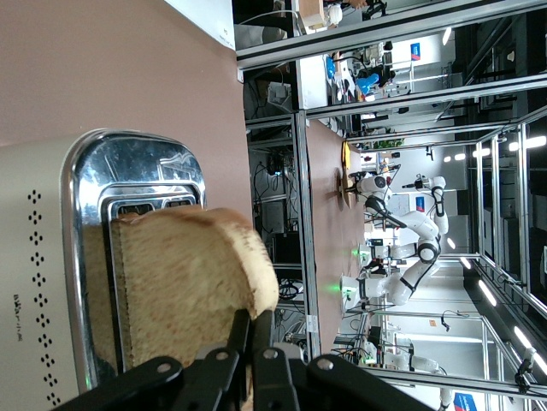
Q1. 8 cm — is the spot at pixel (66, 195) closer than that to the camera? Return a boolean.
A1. false

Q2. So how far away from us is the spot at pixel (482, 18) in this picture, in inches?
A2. It's about 25.6 in away.

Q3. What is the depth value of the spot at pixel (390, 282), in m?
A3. Close to 2.041 m.

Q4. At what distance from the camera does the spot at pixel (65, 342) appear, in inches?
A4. The camera is 8.0 in from the spot at pixel (65, 342).

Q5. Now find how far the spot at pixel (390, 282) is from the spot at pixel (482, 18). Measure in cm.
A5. Just about 165.4 cm.

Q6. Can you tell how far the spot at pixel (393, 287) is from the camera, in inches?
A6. Somewhere near 79.4 in.

